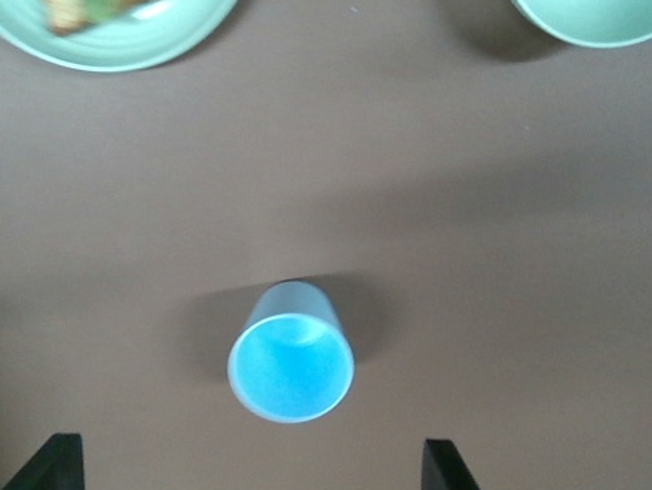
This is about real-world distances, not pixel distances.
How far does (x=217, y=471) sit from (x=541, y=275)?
0.307 metres

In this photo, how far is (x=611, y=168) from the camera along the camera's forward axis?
41.7 cm

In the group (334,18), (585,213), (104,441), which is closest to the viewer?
(334,18)

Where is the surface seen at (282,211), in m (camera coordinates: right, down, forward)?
(-0.031, -0.024, 0.413)

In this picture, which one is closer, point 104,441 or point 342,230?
point 342,230

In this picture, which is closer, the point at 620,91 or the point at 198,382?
the point at 620,91

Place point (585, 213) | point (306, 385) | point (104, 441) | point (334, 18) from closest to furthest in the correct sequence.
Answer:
point (334, 18) < point (306, 385) < point (585, 213) < point (104, 441)

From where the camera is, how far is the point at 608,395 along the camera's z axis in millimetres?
477

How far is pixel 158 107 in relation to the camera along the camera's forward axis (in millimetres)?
385

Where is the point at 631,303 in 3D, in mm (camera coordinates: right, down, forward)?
(233, 45, 451)

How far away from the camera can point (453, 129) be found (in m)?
0.402

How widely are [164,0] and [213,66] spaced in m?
0.049

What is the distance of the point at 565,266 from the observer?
43.9 cm

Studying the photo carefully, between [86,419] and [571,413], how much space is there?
1.303 ft

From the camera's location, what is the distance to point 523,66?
392 mm

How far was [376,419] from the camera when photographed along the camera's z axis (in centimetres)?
47.3

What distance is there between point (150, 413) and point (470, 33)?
1.220ft

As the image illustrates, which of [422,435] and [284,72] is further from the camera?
[422,435]

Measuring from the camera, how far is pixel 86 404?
1.489 feet

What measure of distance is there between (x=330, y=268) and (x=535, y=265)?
0.500 ft

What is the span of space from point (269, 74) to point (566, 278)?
26.4 centimetres

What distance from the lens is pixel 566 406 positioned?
478 millimetres

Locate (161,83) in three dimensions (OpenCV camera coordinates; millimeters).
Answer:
(-111, -108, 380)
